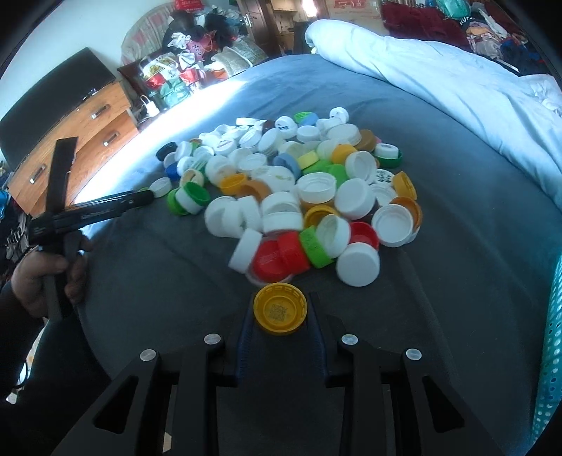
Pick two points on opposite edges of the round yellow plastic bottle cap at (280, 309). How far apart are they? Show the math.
Actual size ≈ 2.7 cm
Edges: (280, 282), (280, 335)
Size in pixels = 335 − 282 = 53 px
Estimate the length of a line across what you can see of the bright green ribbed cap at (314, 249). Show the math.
Actual size ≈ 2.8 cm
Edges: (303, 229), (324, 266)
Size in pixels = √((324 − 303)² + (266 − 229)²) = 43 px
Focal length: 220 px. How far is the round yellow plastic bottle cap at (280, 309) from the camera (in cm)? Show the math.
Depth = focal length × actual size ÷ size in pixels = 220 × 2.7 ÷ 53 = 11.2 cm
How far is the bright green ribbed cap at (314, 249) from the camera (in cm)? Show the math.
Depth = focal length × actual size ÷ size in pixels = 220 × 2.8 ÷ 43 = 14.3 cm
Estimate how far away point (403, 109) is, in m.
0.301
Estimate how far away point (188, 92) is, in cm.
114.0
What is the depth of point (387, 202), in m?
0.160
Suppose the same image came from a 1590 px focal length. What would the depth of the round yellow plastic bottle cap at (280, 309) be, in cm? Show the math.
Depth = focal length × actual size ÷ size in pixels = 1590 × 2.7 ÷ 53 = 81.0 cm
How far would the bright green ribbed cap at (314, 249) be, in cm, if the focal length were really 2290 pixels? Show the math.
Depth = focal length × actual size ÷ size in pixels = 2290 × 2.8 ÷ 43 = 149.1 cm
